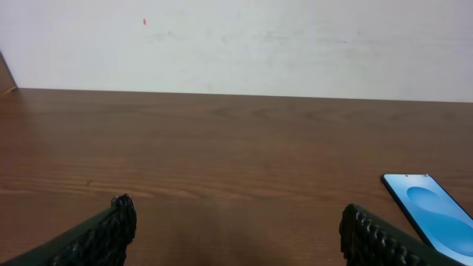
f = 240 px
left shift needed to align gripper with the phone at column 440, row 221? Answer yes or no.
no

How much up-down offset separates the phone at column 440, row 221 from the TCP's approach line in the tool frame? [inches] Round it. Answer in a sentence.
That's 6 inches down, gripper frame.

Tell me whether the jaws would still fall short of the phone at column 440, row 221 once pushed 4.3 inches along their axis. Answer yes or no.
yes

